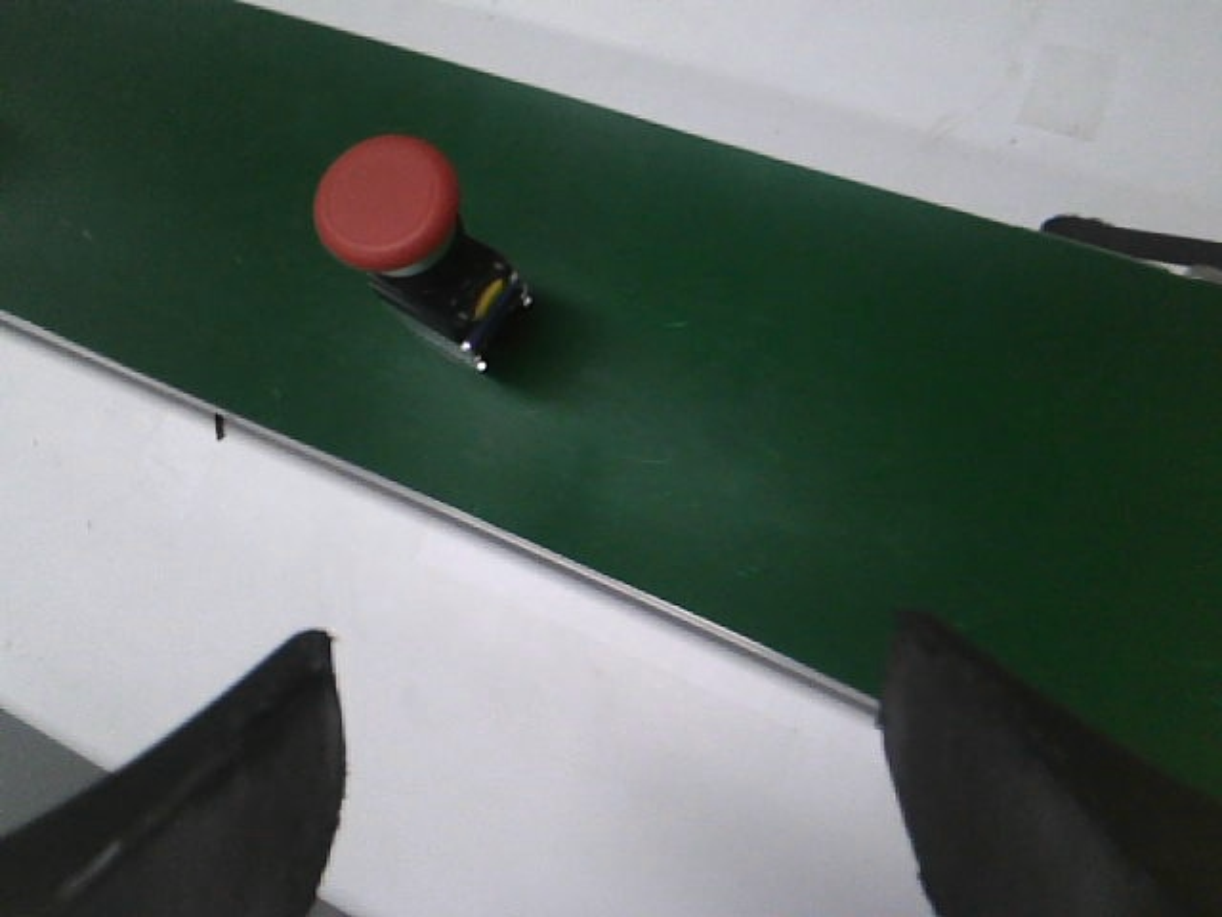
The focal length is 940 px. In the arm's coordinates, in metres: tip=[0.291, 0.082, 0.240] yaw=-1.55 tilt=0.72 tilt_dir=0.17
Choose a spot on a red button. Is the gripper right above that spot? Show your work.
Red button: pixel (388, 195)
Going straight down, the gripper lands at: (715, 751)
Error right in the image ~ -0.061 m
Error up in the image ~ 0.119 m
Image right, in the arm's axes = (cos(yaw), sin(yaw)) = (cos(-1.55), sin(-1.55)) = (0.021, -1.000)
Image up, in the arm's axes = (-sin(yaw), cos(yaw)) = (1.000, 0.021)
Move = error right * image right + error up * image up = -0.061 * (0.021, -1.000) + 0.119 * (1.000, 0.021) = (0.118, 0.063) m
Target = tip + move = (0.291, 0.082) + (0.118, 0.063) = (0.409, 0.145) m
Distance to move = sqrt(0.118**2 + 0.063**2) = 0.134 m
Lined up (within 0.02 m)? 0.134 >= 0.02, so no
